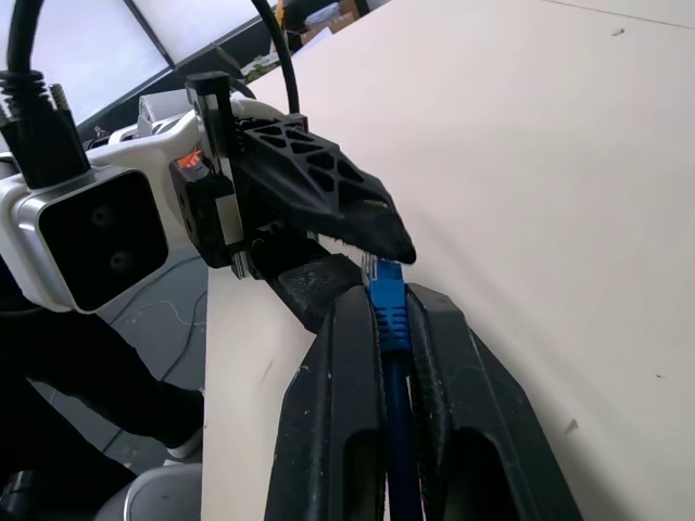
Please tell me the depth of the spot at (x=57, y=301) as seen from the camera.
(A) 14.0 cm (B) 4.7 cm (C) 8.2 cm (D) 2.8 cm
(A)
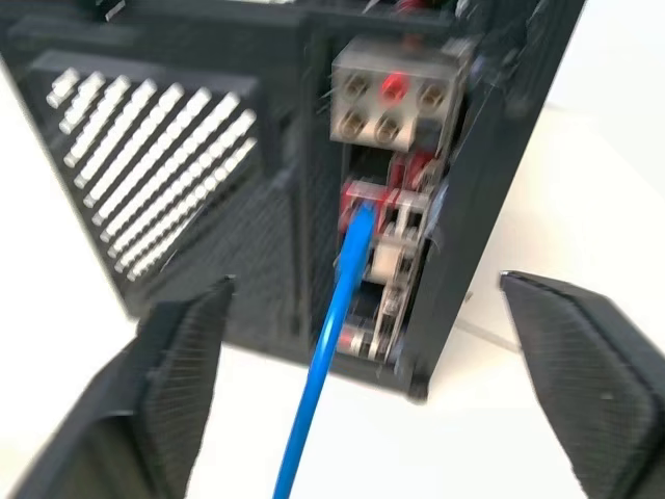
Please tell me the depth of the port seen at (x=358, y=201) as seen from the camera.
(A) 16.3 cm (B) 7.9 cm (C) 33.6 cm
(A)
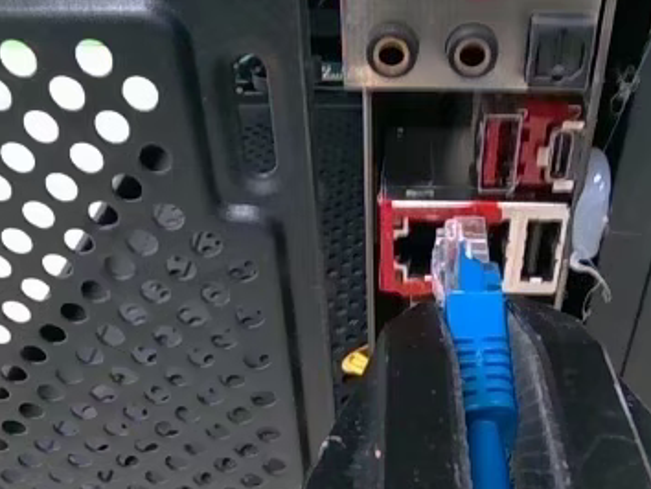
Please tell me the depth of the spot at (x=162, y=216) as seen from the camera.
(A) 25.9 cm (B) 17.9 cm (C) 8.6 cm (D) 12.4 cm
(D)
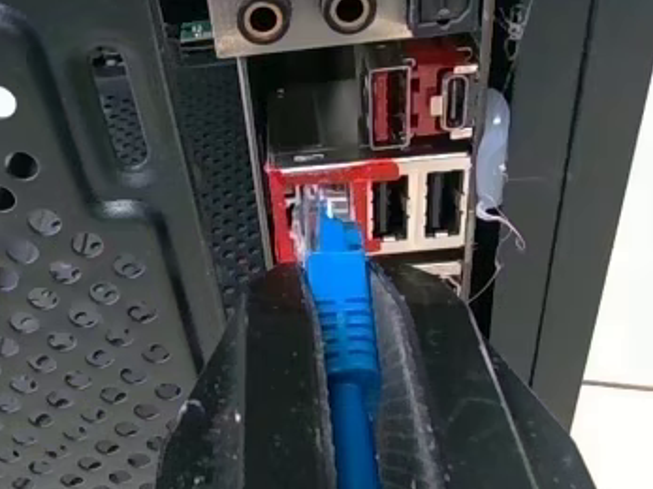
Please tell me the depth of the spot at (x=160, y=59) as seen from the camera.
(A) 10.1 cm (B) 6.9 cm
(A)
